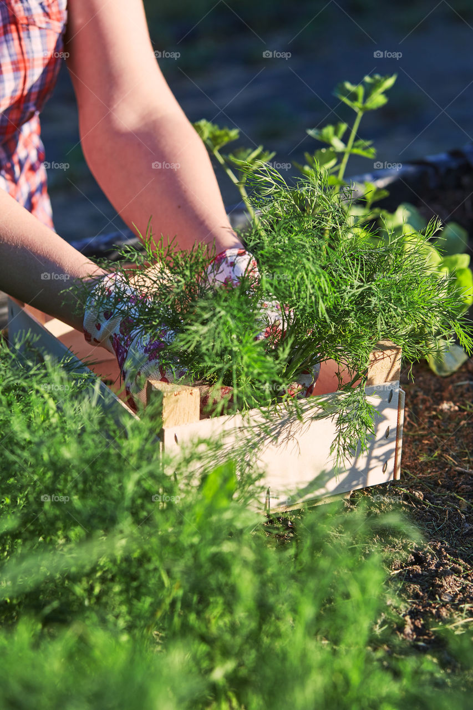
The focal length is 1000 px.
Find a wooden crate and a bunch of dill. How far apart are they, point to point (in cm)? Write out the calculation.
Wooden crate: pixel (278, 438), depth ≈ 102.3 cm
Bunch of dill: pixel (306, 294), depth ≈ 93.4 cm
Gap across the image ≈ 14.3 cm
Depth gap = 102.3 - 93.4 = 8.9 cm
Distance = √(gap across the image² + depth gap²) = √(14.3² + 8.9²) = 16.8 cm
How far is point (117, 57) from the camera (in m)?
1.298
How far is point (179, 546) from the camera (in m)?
0.831
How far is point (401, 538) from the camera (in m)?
1.041
